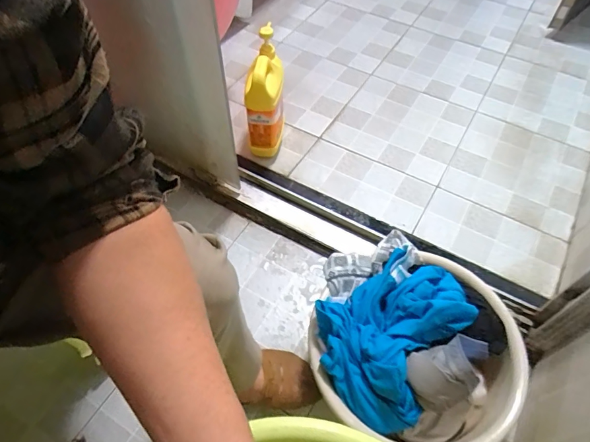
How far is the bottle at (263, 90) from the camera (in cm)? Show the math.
Edge pixels: (267, 23), (268, 158)
True size ~ 29.9 cm
Apparent size = sqrt((268 - 267)**2 + (158 - 23)**2) = 135 px
Focal length ~ 410 px
Depth = focal length * true size / apparent size = 410 * 29.9 / 135 = 90.8 cm
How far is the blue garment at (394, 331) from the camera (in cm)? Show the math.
Edge pixels: (332, 384), (465, 295)
True size ~ 23.5 cm
Apparent size = sqrt((465 - 332)**2 + (384 - 295)**2) = 160 px
Depth = focal length * true size / apparent size = 410 * 23.5 / 160 = 60.2 cm
